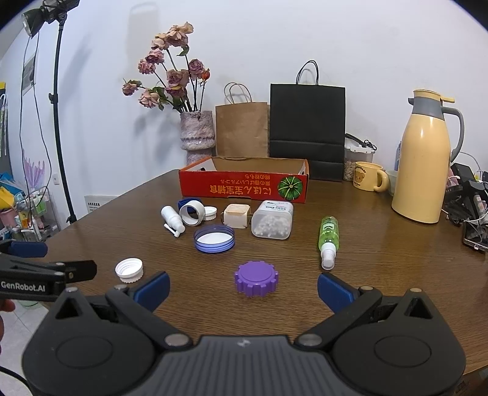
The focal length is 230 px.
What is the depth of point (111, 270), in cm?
29.8
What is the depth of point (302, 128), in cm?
68.7
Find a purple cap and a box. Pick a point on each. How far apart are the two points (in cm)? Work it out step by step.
Purple cap: at (256, 278), depth ≈ 26.1 cm
Box: at (278, 179), depth ≈ 51.7 cm
Difference across the image ≈ 17.5 cm
Depth difference = 51.7 - 26.1 = 25.6 cm
Total distance = √(difference across the image² + depth difference²) = √(17.5² + 25.6²) = 31.0 cm
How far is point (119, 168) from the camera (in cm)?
106.7
